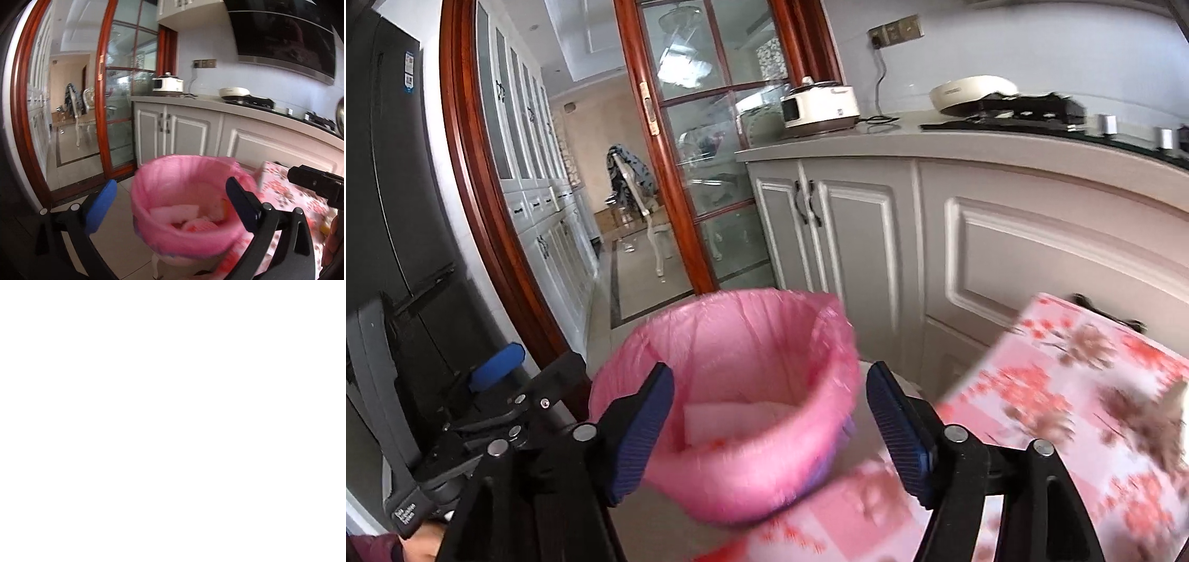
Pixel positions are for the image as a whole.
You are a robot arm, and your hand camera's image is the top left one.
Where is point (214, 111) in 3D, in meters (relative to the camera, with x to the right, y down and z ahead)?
(0.213, -0.150, 0.623)

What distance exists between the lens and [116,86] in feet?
3.523

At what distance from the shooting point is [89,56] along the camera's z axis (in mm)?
3329

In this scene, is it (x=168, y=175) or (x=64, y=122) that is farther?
(x=64, y=122)

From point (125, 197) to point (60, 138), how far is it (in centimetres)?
252.1

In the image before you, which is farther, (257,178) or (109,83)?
(109,83)

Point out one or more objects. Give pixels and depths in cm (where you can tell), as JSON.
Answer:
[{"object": "red-framed glass sliding door", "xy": [107, 97]}, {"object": "pink bag", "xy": [150, 181], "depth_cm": 29.5}]

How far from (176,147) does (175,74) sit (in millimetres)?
939

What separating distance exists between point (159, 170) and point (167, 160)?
0.031 meters

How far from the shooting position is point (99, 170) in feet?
4.500

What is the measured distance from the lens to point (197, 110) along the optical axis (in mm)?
688

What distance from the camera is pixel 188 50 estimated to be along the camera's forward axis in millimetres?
1190

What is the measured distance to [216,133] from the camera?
648 millimetres

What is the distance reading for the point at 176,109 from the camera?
78.3 centimetres

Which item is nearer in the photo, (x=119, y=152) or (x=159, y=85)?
(x=159, y=85)

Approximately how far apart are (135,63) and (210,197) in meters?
1.318

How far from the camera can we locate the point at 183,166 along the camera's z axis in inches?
13.68

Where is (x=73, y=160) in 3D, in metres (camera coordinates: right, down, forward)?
(-1.405, 0.262, 1.507)
